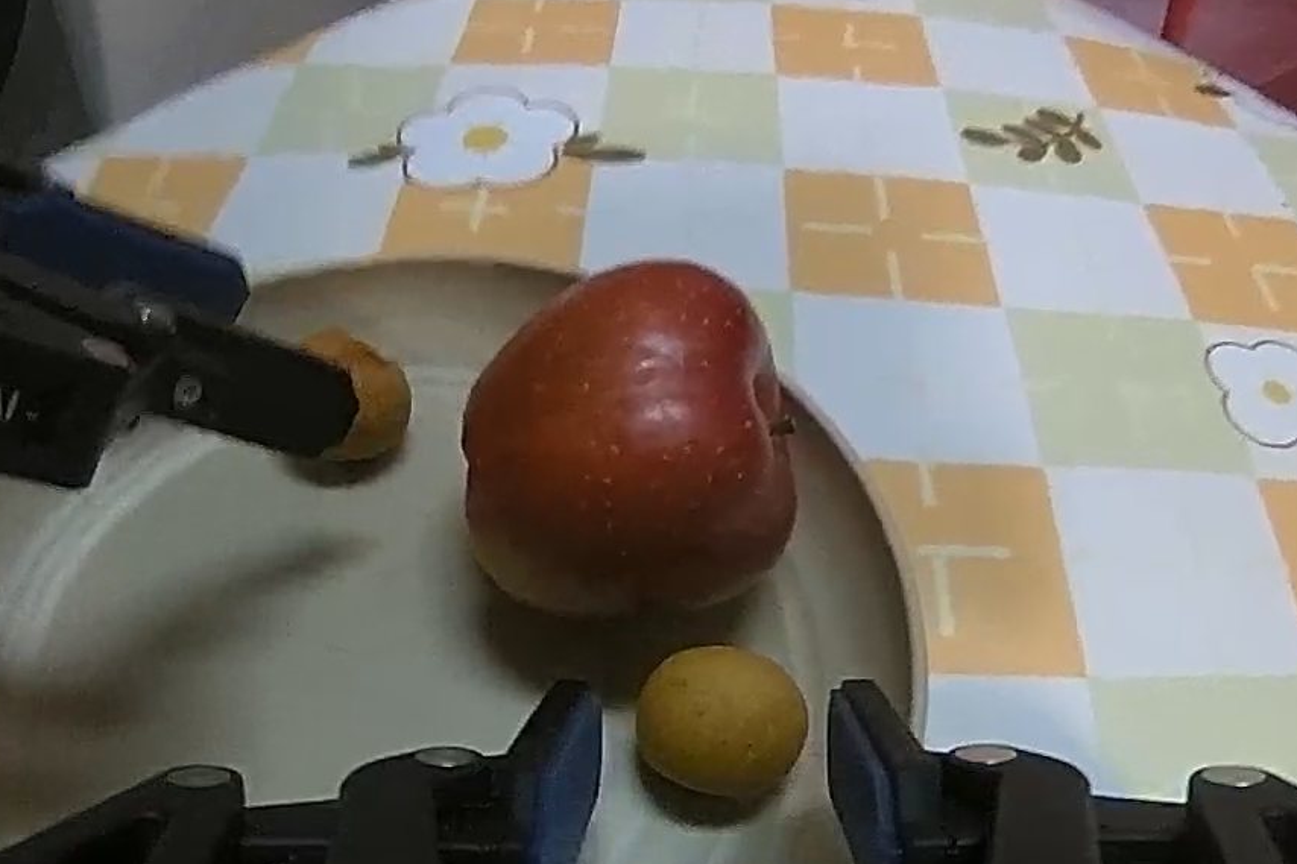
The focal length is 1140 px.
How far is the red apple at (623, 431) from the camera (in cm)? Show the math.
Physical size ≈ 5.8 cm
Opposite edges: (608, 270), (641, 616)
Size in pixels = √((641 - 608)² + (616 - 270)²) = 348 px
Distance = focal length × physical size / size in pixels = 1140 × 5.8 / 348 = 19.0 cm
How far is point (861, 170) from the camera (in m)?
0.322
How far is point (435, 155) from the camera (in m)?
0.324
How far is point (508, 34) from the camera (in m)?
0.377
